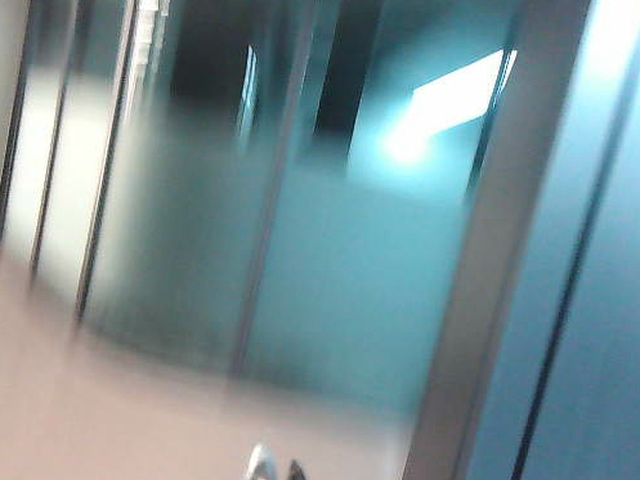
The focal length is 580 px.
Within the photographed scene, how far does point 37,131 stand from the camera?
3.249 m

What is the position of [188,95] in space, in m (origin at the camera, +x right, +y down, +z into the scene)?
(-0.593, -0.652, 2.676)

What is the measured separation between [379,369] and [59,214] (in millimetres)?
1826

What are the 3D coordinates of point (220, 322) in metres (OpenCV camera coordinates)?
(-0.453, 0.377, 2.673)

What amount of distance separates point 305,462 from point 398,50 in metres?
1.755

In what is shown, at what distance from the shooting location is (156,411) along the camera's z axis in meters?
2.322

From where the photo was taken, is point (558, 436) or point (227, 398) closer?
point (558, 436)

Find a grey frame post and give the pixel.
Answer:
(488, 263)

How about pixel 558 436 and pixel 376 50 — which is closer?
pixel 558 436

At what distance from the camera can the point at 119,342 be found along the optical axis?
9.046ft

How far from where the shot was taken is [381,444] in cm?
247.7

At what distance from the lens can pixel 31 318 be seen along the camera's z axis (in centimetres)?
298.6

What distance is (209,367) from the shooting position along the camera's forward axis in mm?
2691

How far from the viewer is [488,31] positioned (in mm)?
2538

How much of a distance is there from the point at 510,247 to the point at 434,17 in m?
2.477

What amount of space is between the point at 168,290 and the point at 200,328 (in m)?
0.232

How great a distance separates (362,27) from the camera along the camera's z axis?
2560 mm
